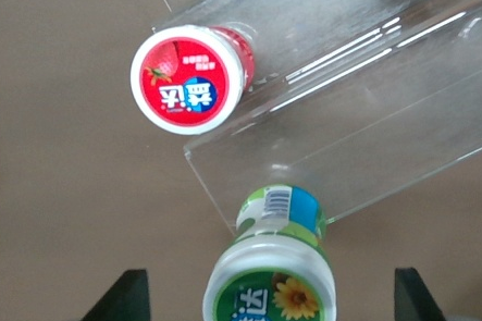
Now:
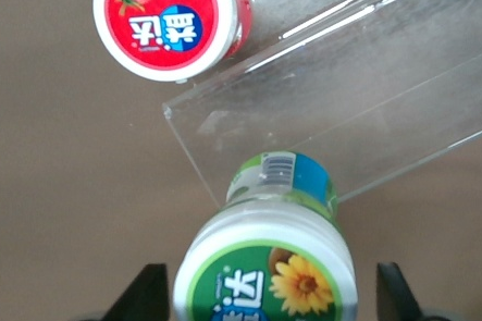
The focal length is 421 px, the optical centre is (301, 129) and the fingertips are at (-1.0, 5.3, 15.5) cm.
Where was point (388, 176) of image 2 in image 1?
[369, 202]
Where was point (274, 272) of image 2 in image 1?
[275, 289]
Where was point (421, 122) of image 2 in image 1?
[395, 158]
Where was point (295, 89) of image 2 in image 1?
[290, 134]
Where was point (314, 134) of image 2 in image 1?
[307, 167]
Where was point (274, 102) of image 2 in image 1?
[274, 144]
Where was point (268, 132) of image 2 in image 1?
[268, 166]
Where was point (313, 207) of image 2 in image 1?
[304, 238]
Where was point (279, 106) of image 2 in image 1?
[277, 146]
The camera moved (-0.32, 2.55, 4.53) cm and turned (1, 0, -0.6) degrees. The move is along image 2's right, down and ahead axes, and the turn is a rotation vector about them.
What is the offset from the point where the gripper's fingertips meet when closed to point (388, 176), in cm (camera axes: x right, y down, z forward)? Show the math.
Same point in image 1: (369, 202)
Lens distortion: small
Corrected for the turn = (369, 202) rotated by (-1, 0, 0.6) degrees = (368, 210)
Parallax in y = 210 - 176 = 34 px
Pixels from centre = 210 - 129 = 81 px
Depth = (focal length * move down - pixels from centre * move ahead) / parallax = (421 * 2.55 - 81 * 4.53) / 34 = (1073.55 - 366.93) / 34 = 706.62 / 34 = 20.8 cm
Right of the camera = (x - centre x) * depth / focal length = (388 - 301) * 20.8 / 421 = 4.3 cm
Down from the camera = (y - centre y) * depth / focal length = (176 - 129) * 20.8 / 421 = 2.3 cm
From the fingertips = (right, down, depth) - fingertips = (4.3, 2.3, 20.8) - (-1.0, 5.3, 15.5) = (5.3, -3.0, 5.3) cm
Between the fingers? no
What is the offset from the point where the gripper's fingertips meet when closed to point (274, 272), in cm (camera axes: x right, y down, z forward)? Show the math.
Same point in image 1: (275, 289)
Lens distortion: small
Corrected for the turn = (275, 289) rotated by (-1, 0, 0.6) degrees = (273, 297)
Parallax in y = 297 - 272 = 25 px
Pixels from centre = 297 - 129 = 168 px
Depth = (focal length * move down - pixels from centre * move ahead) / parallax = (421 * 2.55 - 168 * 4.53) / 25 = (1073.55 - 761.04) / 25 = 312.51 / 25 = 12.5 cm
Right of the camera = (x - centre x) * depth / focal length = (274 - 301) * 12.5 / 421 = -0.8 cm
Down from the camera = (y - centre y) * depth / focal length = (272 - 129) * 12.5 / 421 = 4.2 cm
From the fingertips = (right, down, depth) - fingertips = (-0.8, 4.2, 12.5) - (-1.0, 5.3, 15.5) = (0.2, -1.1, -3.0) cm
Between the fingers? maybe
